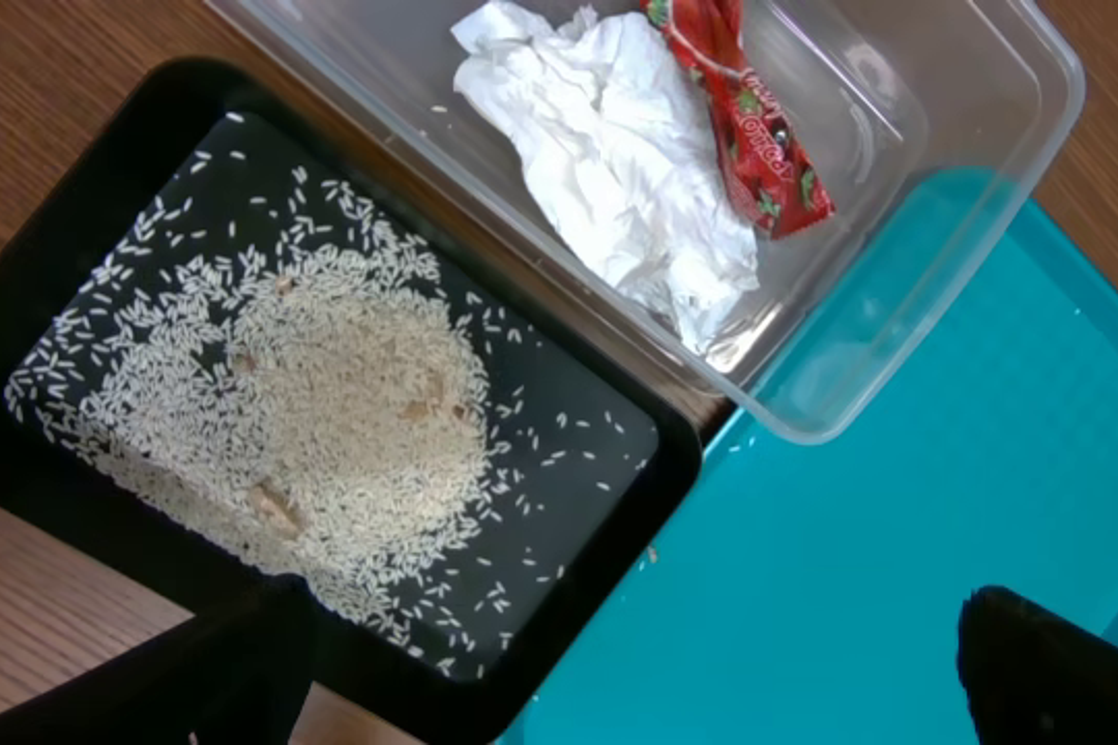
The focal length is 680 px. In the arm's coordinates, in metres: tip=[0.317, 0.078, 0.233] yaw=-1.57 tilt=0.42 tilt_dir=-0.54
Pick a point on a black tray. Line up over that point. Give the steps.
Black tray: pixel (34, 479)
Going straight down, the gripper lands at: (530, 395)
Gap right in the image ≈ -0.210 m
Gap up in the image ≈ -0.033 m
Image right, in the arm's axes = (cos(yaw), sin(yaw)) = (cos(-1.57), sin(-1.57)) = (0.001, -1.000)
Image up, in the arm's axes = (-sin(yaw), cos(yaw)) = (1.000, 0.001)
Move = gap right × image right + gap up × image up = -0.210 × (0.001, -1.000) + (-0.033) × (1.000, 0.001) = (-0.033, 0.210) m
New position = tip + move = (0.317, 0.078) + (-0.033, 0.210) = (0.284, 0.288) m
Length of the move = √((-0.033)² + 0.210²) = 0.213 m
Lined up to begin with (within 0.02 m)? 0.213 ≥ 0.02, so no
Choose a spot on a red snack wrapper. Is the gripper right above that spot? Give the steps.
Red snack wrapper: pixel (775, 189)
Going straight down, the gripper lands at: (530, 395)
Gap right in the image ≈ 0.102 m
Gap up in the image ≈ 0.095 m
Image right, in the arm's axes = (cos(yaw), sin(yaw)) = (cos(-1.57), sin(-1.57)) = (0.001, -1.000)
Image up, in the arm's axes = (-sin(yaw), cos(yaw)) = (1.000, 0.001)
Move = gap right × image right + gap up × image up = 0.102 × (0.001, -1.000) + 0.095 × (1.000, 0.001) = (0.095, -0.102) m
New position = tip + move = (0.317, 0.078) + (0.095, -0.102) = (0.412, -0.024) m
Length of the move = √(0.095² + (-0.102)²) = 0.139 m
Lined up (within 0.02 m)? 0.139 ≥ 0.02, so no
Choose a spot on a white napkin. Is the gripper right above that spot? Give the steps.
White napkin: pixel (582, 92)
Going straight down, the gripper lands at: (530, 395)
Gap right in the image ≈ 0.020 m
Gap up in the image ≈ 0.134 m
Image right, in the arm's axes = (cos(yaw), sin(yaw)) = (cos(-1.57), sin(-1.57)) = (0.001, -1.000)
Image up, in the arm's axes = (-sin(yaw), cos(yaw)) = (1.000, 0.001)
Move = gap right × image right + gap up × image up = 0.020 × (0.001, -1.000) + 0.134 × (1.000, 0.001) = (0.134, -0.020) m
New position = tip + move = (0.317, 0.078) + (0.134, -0.020) = (0.451, 0.058) m
Length of the move = √(0.134² + (-0.020)²) = 0.135 m
Lined up (within 0.02 m)? 0.135 ≥ 0.02, so no
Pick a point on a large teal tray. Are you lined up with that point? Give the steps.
Large teal tray: pixel (1038, 472)
Going straight down, the gripper lands at: (530, 395)
Gap right in the image ≈ 0.294 m
Gap up in the image ≈ -0.050 m
Image right, in the arm's axes = (cos(yaw), sin(yaw)) = (cos(-1.57), sin(-1.57)) = (0.001, -1.000)
Image up, in the arm's axes = (-sin(yaw), cos(yaw)) = (1.000, 0.001)
Move = gap right × image right + gap up × image up = 0.294 × (0.001, -1.000) + (-0.050) × (1.000, 0.001) = (-0.050, -0.294) m
New position = tip + move = (0.317, 0.078) + (-0.050, -0.294) = (0.267, -0.216) m
Length of the move = √((-0.050)² + (-0.294)²) = 0.298 m
Lined up (within 0.02 m)? 0.298 ≥ 0.02, so no
